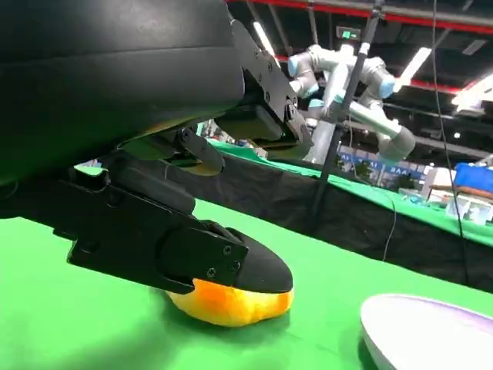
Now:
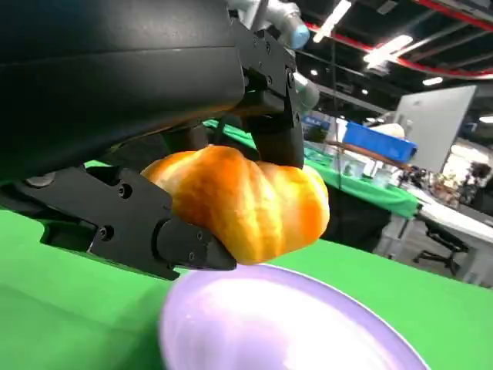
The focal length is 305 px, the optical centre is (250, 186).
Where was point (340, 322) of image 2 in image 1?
out of view
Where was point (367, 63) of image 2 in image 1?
[456, 106]
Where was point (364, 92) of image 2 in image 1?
[456, 135]
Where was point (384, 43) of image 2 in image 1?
[475, 83]
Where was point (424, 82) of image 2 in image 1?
out of view
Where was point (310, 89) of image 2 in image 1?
[406, 137]
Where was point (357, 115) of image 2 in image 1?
[450, 160]
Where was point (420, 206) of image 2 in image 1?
out of view
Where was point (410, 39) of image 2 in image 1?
out of view
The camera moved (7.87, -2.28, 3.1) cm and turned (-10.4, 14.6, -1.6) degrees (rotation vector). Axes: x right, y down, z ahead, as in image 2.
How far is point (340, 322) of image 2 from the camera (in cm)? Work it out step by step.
Same point in image 1: out of view, so can't triangulate
Estimated depth ≈ 27.4 cm
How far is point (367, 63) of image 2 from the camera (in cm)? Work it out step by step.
Same point in image 1: (456, 106)
Lens distortion: small
With the camera's turn undone = (456, 106) rotated by (10.4, -14.6, 1.6) degrees = (369, 62)
Disparity in x = 369 - 367 = 2 px, too small to triangulate
Estimated depth ≈ 575.2 cm
